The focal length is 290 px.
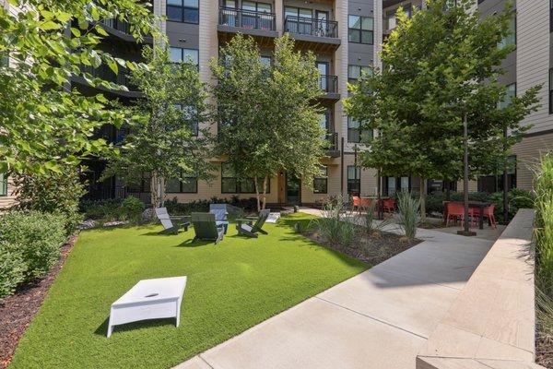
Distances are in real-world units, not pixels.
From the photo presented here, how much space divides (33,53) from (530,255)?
6486mm

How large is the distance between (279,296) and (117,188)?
17.8 meters

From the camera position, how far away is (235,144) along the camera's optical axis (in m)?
15.4

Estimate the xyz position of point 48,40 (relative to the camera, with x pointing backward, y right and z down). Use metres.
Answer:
(-2.62, -2.05, -1.30)

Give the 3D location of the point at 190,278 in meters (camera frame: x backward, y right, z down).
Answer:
(-5.64, -1.66, 1.81)

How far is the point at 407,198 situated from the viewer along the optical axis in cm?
861

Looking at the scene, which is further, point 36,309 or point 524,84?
point 524,84

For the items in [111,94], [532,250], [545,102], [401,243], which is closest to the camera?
[532,250]

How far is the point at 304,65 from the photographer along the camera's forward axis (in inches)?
631

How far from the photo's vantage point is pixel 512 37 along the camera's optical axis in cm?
1614

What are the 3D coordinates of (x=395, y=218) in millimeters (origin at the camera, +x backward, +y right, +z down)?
(-12023, 4909, 1384)

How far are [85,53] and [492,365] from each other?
163 inches

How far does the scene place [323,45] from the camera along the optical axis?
2120 centimetres

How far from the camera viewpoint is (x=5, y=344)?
11.4 ft

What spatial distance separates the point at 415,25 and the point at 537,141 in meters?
9.47

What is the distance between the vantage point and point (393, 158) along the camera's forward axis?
10852 mm

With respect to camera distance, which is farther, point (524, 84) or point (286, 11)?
point (286, 11)

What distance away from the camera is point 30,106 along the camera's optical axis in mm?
2736

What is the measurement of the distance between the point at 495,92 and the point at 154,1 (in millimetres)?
20071

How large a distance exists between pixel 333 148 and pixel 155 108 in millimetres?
12387

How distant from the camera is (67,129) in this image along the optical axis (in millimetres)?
3613

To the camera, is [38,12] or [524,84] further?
[524,84]

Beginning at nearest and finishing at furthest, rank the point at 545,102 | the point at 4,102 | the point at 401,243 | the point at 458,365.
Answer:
the point at 458,365 < the point at 4,102 < the point at 401,243 < the point at 545,102
